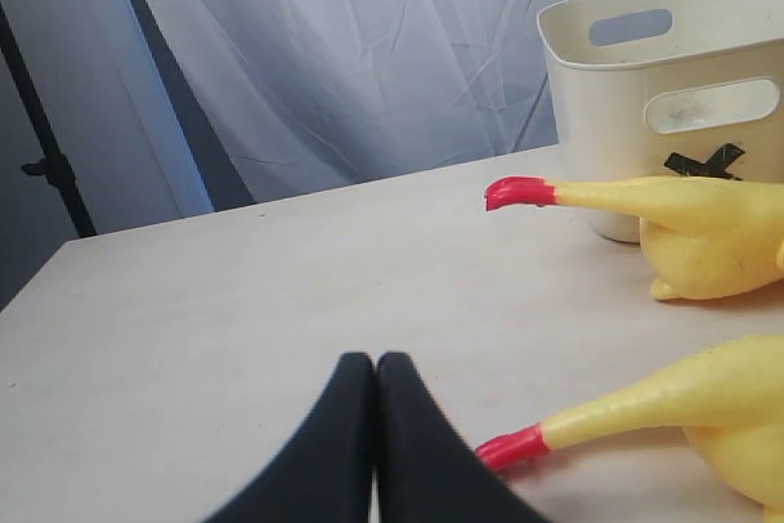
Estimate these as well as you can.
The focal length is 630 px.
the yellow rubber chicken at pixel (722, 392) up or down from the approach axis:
down
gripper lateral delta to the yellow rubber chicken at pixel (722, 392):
right by 5.4 in
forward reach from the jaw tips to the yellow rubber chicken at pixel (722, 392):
4.5 in
